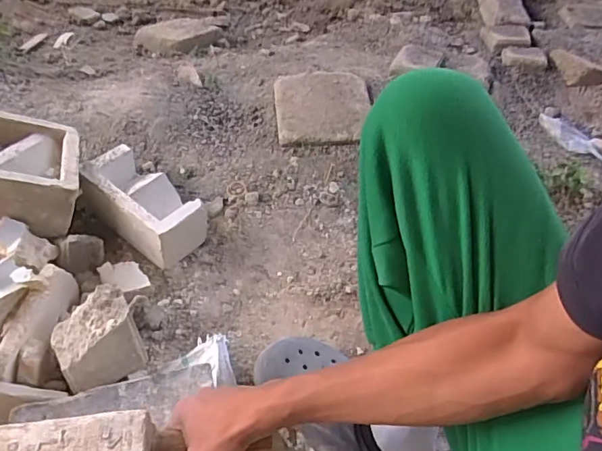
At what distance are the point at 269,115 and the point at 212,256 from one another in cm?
36.0

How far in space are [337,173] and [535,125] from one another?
0.486 metres

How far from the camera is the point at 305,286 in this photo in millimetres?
820

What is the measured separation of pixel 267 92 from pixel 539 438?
2.904 ft

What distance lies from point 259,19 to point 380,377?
5.055 ft

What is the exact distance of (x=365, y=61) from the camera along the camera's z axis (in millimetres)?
1251

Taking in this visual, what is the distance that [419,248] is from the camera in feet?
1.441

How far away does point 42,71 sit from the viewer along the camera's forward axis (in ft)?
4.043

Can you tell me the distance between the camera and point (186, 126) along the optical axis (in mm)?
1037

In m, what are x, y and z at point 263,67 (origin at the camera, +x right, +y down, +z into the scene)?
(-0.090, -0.381, 1.188)

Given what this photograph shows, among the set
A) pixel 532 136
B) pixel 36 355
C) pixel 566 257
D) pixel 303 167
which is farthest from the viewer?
pixel 532 136

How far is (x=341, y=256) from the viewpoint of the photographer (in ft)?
2.838

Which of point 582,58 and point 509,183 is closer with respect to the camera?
point 509,183

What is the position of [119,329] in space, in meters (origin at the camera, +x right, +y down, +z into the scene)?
(-0.245, 0.141, 0.664)

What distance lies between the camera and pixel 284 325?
2.562 feet

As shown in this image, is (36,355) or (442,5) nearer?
(36,355)

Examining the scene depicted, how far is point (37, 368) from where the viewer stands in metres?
0.645

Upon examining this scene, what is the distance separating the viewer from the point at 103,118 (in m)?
0.991

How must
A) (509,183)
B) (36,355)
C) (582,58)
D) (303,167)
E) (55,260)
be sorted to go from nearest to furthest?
(509,183), (36,355), (55,260), (303,167), (582,58)

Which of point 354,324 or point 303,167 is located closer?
point 354,324

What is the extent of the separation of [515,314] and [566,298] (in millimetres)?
63

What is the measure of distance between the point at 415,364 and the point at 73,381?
18.80 inches

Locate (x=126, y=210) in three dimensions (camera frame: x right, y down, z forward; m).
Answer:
(-0.275, -0.024, 0.775)
